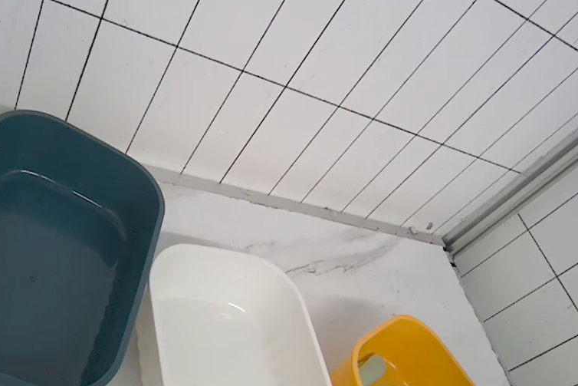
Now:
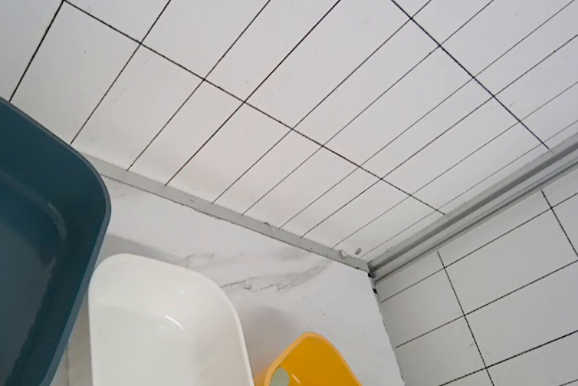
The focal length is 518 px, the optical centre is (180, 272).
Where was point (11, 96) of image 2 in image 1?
[66, 115]
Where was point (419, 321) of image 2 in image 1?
[507, 290]
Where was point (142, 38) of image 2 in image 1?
[178, 41]
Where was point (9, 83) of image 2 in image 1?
[63, 104]
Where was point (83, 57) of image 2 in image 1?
[126, 69]
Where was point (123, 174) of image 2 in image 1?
[177, 177]
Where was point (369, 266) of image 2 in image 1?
[444, 240]
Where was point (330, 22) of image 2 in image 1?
out of view
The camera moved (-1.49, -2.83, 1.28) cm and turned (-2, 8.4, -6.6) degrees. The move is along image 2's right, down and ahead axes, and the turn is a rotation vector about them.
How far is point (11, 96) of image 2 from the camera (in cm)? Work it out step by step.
In image 1: (66, 115)
Lens distortion: small, but non-square pixels can throw off triangulation
Depth ≈ 50.7 cm
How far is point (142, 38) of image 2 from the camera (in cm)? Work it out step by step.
In image 1: (178, 41)
Lens distortion: small, but non-square pixels can throw off triangulation
Depth ≈ 48.1 cm
